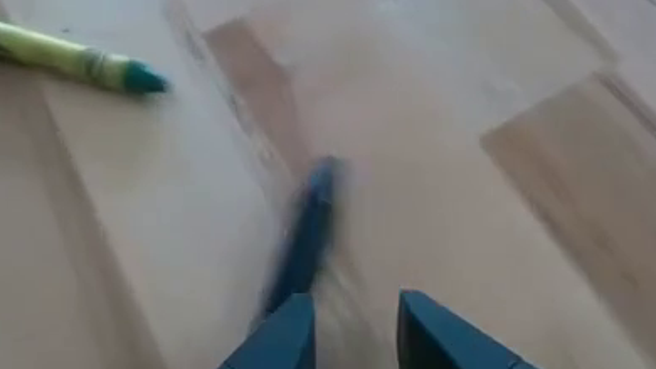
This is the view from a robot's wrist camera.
distance camera pixel <259, 105>
Measure in cm. A rough figure will do. -> 15 cm
What depth would a depth sensor at the camera report for the dark pen at pixel <305, 236>? Measure in cm. A rough figure will do. -> 12 cm
Let me check the distance from the dark pen at pixel <305, 236> to pixel <259, 105>. Measure in cm. A rough figure will do. -> 4 cm
Is the camera closer to pixel <476, 300> than to pixel <554, 21>? Reply YES or NO. -> YES
How far away from the viewer does pixel <369, 110> sit? Measure in cm. A rough figure will do. -> 14 cm
